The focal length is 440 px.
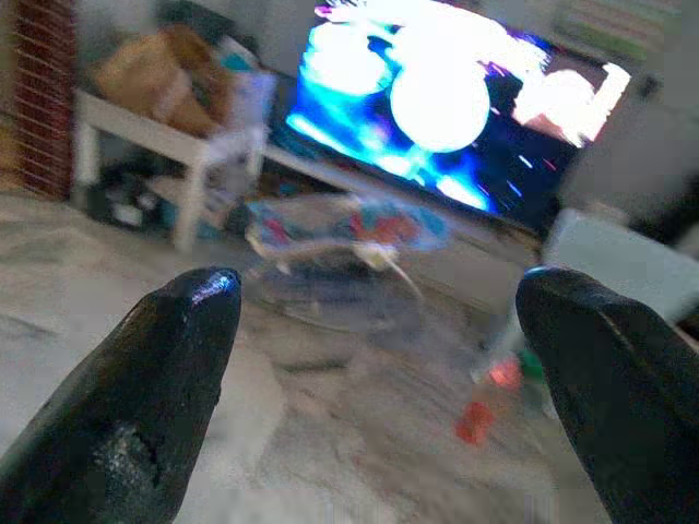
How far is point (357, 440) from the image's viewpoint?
1094 mm

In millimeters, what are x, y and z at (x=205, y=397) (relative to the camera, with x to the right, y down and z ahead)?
(-26, 25, 80)

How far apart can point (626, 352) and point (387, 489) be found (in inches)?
41.96

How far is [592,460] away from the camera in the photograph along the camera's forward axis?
0.249 ft

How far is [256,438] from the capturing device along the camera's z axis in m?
1.017

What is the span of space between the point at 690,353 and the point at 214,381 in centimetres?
8.1

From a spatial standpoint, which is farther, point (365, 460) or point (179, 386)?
point (365, 460)

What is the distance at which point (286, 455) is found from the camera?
1002 millimetres

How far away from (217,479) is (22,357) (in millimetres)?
539

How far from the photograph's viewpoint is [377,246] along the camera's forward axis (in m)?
1.353

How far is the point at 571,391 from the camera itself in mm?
81

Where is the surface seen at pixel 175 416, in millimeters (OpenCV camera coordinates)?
(-27, 24, 68)

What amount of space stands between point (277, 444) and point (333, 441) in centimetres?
13.8

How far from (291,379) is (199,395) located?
1172 mm

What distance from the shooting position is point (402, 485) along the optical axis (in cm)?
102.4

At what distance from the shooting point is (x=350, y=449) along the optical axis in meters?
1.065

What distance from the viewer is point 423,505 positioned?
994 mm

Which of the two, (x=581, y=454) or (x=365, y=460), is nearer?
(x=581, y=454)

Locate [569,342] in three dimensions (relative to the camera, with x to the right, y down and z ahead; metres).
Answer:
(0.041, 0.015, 0.081)

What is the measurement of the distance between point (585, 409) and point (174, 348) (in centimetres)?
7.0
